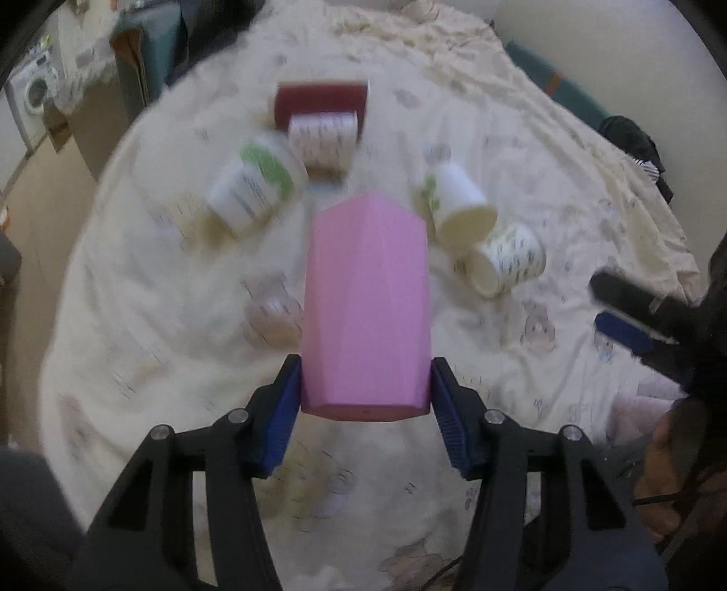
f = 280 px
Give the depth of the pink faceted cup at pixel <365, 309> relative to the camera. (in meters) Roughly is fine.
Around 0.10 meters

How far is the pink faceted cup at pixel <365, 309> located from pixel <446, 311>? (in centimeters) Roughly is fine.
Around 18 centimeters

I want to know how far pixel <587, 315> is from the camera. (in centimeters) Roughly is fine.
Around 31 centimeters

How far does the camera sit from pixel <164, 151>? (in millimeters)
Around 219 millimeters

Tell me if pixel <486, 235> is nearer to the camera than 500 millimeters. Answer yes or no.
Yes

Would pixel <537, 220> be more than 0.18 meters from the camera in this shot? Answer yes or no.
Yes

